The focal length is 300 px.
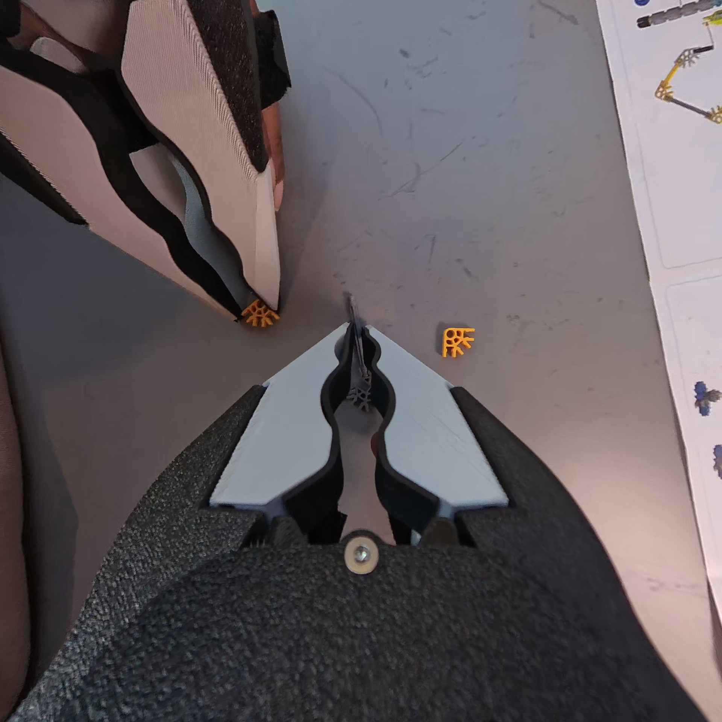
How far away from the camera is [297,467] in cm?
7.1

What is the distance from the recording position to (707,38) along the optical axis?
138 mm

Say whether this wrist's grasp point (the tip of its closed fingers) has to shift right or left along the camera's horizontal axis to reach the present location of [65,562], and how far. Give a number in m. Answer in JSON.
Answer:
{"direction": "left", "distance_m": 0.168}

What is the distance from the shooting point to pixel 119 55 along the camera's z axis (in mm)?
89

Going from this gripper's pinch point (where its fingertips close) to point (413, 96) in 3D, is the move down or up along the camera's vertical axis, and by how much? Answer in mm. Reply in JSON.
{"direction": "up", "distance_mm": 116}

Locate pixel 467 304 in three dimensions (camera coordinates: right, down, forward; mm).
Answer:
(53, -28, 151)

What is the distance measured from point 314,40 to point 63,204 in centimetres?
14.2

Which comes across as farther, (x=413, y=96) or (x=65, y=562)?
(x=65, y=562)

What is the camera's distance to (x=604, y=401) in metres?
0.146

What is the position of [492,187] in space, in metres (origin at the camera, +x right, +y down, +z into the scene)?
(0.064, -0.085, 0.148)

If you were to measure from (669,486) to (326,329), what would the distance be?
182mm

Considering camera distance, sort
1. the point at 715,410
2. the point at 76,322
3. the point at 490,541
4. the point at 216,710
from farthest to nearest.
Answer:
the point at 76,322
the point at 715,410
the point at 490,541
the point at 216,710

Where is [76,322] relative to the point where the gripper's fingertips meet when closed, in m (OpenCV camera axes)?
(-0.157, -0.007, 0.015)

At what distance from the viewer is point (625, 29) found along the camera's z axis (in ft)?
0.461

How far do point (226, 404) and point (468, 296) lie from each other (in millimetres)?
138

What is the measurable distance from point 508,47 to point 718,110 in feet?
0.326

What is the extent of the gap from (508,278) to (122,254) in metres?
0.203

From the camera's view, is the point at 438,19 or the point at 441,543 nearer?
the point at 441,543

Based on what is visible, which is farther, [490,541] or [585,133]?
[585,133]

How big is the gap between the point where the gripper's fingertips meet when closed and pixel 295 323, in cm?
3.5

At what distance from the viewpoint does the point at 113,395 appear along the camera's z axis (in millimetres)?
167

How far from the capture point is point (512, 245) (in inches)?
5.82

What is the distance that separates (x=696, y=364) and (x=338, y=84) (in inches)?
8.66

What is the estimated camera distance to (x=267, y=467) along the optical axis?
0.234 feet

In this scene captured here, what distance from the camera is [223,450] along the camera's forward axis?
0.075 m

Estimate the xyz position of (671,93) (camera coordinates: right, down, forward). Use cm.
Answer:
(14.3, -12.3, 14.0)

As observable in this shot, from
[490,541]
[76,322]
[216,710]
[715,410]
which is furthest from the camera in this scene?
[76,322]
